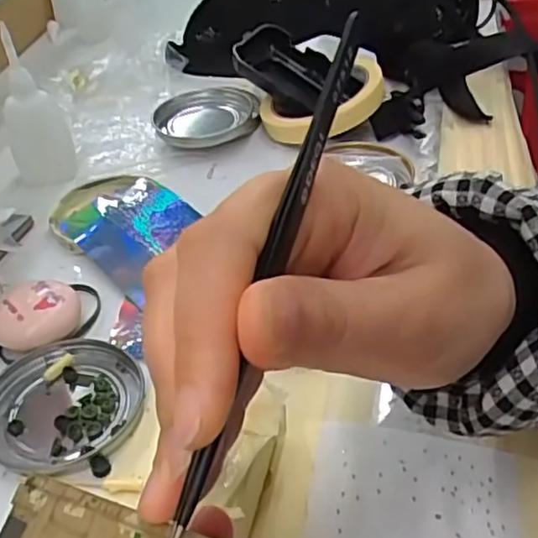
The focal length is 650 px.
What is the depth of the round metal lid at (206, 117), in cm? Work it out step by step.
Edge pixels: (152, 125), (261, 105)
Physical size ≈ 9.0 cm
Size in the image = √((261 - 152)² + (125 - 105)²) = 111 px
Depth = focal length · physical size / size in the image = 650 · 9.0 / 111 = 52.7 cm
